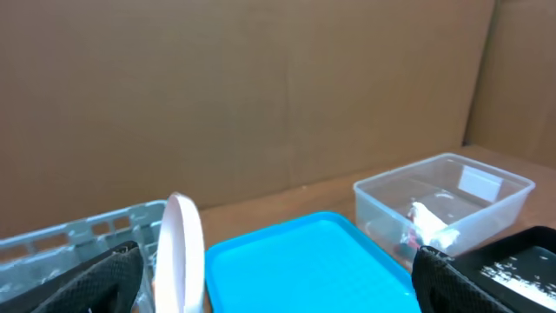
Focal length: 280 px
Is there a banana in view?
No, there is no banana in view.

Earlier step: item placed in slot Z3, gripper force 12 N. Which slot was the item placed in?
Slot Z3

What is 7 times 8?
56

How far is the tub seen at (486, 186) from me, looking through this camera?
0.618 meters

From the camera, how far is the surface at (507, 60)?
0.851 meters

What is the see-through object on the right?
It is a clear plastic bin.

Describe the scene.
A brown surface with a tall brown panel behind it holds several containers. There is a grey slotted basket on the left, a flat bright blue item in the middle, and a clear plastic bin and a black tray on the right. Dark gripper parts show at the lower edges, and a white rounded object stands in front of the basket.

how much farther is the surface at (278, 82) compared to the surface at (82, 243)
0.147 meters

Tell me the distance from the camera to the surface at (355, 232).
0.553 meters

